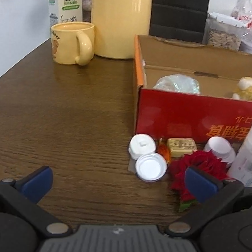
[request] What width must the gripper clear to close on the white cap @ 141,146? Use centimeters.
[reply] 3.0 cm
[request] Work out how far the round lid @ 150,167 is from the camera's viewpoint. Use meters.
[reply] 0.199 m
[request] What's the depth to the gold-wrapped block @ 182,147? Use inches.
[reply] 8.8 in
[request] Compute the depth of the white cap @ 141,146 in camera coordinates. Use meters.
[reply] 0.219 m
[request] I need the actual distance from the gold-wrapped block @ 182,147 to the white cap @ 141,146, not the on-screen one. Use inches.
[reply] 1.8 in
